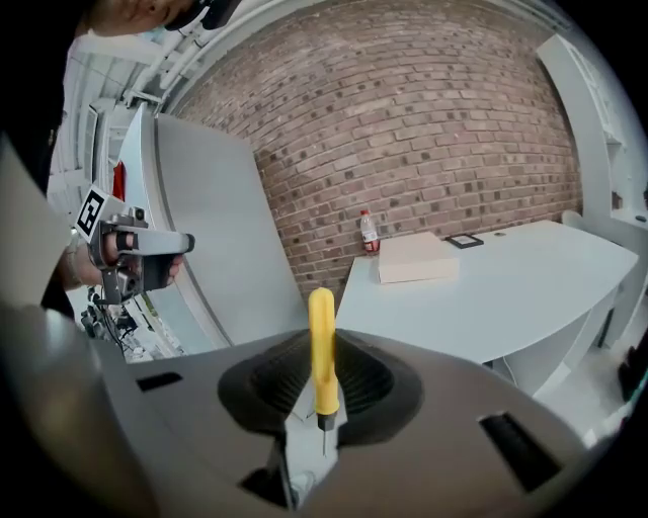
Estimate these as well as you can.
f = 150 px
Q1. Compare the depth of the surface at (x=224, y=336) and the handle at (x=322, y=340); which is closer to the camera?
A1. The handle at (x=322, y=340)

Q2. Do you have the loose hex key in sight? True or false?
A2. False

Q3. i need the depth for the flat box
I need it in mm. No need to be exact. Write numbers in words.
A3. Four hundred twenty-seven millimetres

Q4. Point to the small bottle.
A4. (x=368, y=232)

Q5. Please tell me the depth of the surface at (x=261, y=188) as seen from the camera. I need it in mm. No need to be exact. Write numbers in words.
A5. Seven hundred twenty-three millimetres

